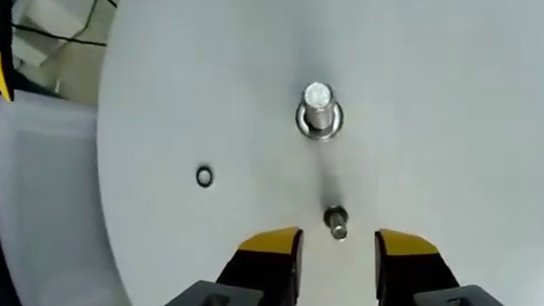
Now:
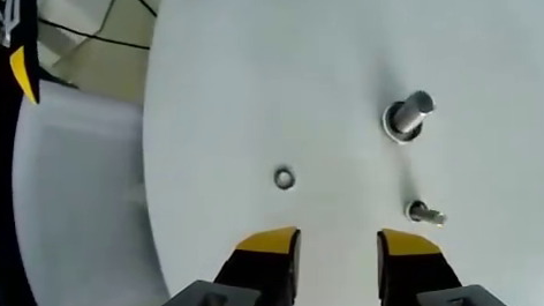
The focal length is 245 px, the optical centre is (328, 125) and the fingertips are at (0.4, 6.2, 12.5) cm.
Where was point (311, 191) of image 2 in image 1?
[230, 189]
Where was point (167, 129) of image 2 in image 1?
[116, 130]
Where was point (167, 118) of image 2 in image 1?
[116, 118]
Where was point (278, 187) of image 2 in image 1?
[199, 184]
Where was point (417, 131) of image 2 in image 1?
[336, 128]
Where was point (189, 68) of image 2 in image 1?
[135, 68]
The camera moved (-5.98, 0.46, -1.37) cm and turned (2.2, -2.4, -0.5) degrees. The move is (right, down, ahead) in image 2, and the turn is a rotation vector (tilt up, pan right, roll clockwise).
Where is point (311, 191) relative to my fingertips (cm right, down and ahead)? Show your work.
Match in image 1: (230, 189)
Lens distortion: too large to triangulate
Estimated depth: about 20.4 cm
Right of the camera = (x - centre x) * depth / focal length = (311 - 328) * 20.4 / 245 = -1.4 cm
Down from the camera = (y - centre y) * depth / focal length = (191 - 125) * 20.4 / 245 = 5.5 cm
Offset = (right, down, depth) - fingertips = (-1.4, 5.5, 20.4) - (0.4, 6.2, 12.5) = (-1.8, -0.7, 7.9) cm
Would the fingertips close on that exact spot? no
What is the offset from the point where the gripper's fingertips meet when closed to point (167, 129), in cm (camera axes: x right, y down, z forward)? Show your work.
Match in image 1: (116, 130)
Lens distortion: too large to triangulate
Estimated depth: about 22.1 cm
Right of the camera: about -17.1 cm
Down from the camera: about 0.5 cm
Offset = (right, down, depth) - fingertips = (-17.1, 0.5, 22.1) - (0.4, 6.2, 12.5) = (-17.5, -5.7, 9.6) cm
Would the fingertips close on that exact spot? no
